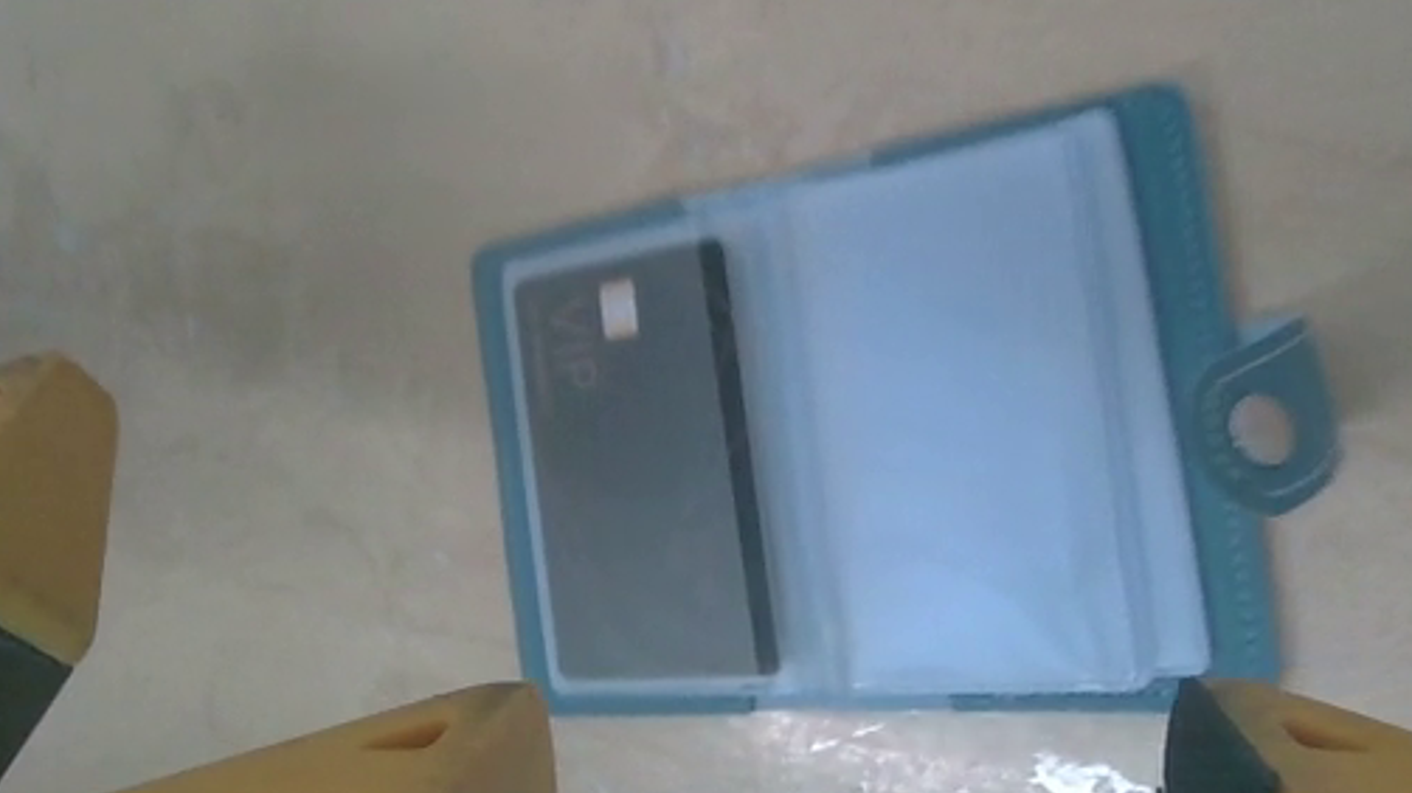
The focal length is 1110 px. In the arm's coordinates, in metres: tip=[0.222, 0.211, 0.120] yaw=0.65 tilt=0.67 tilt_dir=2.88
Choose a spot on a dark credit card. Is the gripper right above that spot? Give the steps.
Dark credit card: pixel (628, 341)
Going straight down, the gripper lands at: (1132, 561)
Error right in the picture ≈ -0.102 m
Error up in the picture ≈ 0.039 m
Picture right, in the arm's axes = (cos(yaw), sin(yaw)) = (cos(0.65), sin(0.65)) = (0.796, 0.605)
Picture up, in the arm's axes = (-sin(yaw), cos(yaw)) = (-0.605, 0.796)
Move = error right × picture right + error up × picture up = -0.102 × (0.796, 0.605) + 0.039 × (-0.605, 0.796) = (-0.105, -0.031) m
New position = tip + move = (0.222, 0.211) + (-0.105, -0.031) = (0.117, 0.180) m
Distance to move = √((-0.105)² + (-0.031)²) = 0.109 m
Lined up (within 0.02 m)? 0.109 ≥ 0.02, so no
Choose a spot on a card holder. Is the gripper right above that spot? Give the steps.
Card holder: pixel (935, 361)
Going straight down, the gripper lands at: (1132, 561)
Error right in the picture ≈ -0.035 m
Error up in the picture ≈ 0.034 m
Picture right, in the arm's axes = (cos(yaw), sin(yaw)) = (cos(0.65), sin(0.65)) = (0.796, 0.605)
Picture up, in the arm's axes = (-sin(yaw), cos(yaw)) = (-0.605, 0.796)
Move = error right × picture right + error up × picture up = -0.035 × (0.796, 0.605) + 0.034 × (-0.605, 0.796) = (-0.048, 0.006) m
New position = tip + move = (0.222, 0.211) + (-0.048, 0.006) = (0.174, 0.217) m
Distance to move = √((-0.048)² + 0.006²) = 0.048 m
Lined up (within 0.02 m)? 0.048 ≥ 0.02, so no
